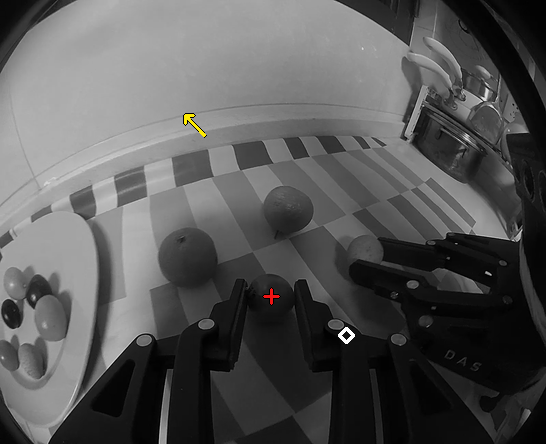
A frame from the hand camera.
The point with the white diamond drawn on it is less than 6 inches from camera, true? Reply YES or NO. YES.
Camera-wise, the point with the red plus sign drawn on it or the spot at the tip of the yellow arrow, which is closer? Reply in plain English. Looking at the point with the red plus sign drawn on it and the spot at the tip of the yellow arrow, the camera sits closer to the point with the red plus sign drawn on it.
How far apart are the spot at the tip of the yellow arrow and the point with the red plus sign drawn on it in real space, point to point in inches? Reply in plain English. A straight line from the spot at the tip of the yellow arrow to the point with the red plus sign drawn on it would be 8.4 inches long.
